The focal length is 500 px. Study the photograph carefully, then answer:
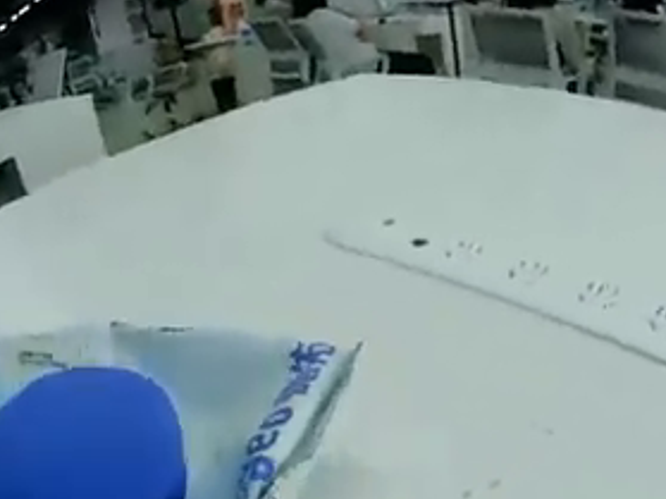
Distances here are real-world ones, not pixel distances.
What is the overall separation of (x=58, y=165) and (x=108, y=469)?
2.017m

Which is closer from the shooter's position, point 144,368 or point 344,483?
point 344,483

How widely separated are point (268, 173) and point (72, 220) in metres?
0.193

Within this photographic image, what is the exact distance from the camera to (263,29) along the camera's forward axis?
3.420 metres

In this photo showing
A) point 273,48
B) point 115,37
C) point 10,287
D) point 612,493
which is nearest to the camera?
point 612,493

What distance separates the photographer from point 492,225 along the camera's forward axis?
0.341m

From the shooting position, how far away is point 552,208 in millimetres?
359

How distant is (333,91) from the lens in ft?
2.746

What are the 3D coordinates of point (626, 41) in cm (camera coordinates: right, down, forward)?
(167.7, -118.9, 232.2)

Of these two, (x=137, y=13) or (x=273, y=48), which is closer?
(x=273, y=48)

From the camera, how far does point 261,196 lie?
423 millimetres

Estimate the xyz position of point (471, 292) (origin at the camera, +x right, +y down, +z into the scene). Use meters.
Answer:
(0.077, 0.022, 0.272)

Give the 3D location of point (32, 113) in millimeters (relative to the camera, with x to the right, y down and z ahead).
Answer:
(-1151, -583, 1705)

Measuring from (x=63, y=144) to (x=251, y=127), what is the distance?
153.8cm

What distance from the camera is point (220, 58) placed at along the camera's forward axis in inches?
179.62

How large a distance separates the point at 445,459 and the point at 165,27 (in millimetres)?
5556

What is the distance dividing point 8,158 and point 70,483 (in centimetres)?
195.4

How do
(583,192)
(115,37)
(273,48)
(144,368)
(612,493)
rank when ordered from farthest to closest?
(115,37) → (273,48) → (583,192) → (144,368) → (612,493)

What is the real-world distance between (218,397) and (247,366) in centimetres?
1.6

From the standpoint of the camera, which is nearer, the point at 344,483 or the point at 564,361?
the point at 344,483

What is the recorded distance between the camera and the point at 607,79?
244.9cm

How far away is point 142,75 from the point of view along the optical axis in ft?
14.157

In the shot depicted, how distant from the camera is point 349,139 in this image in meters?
0.553
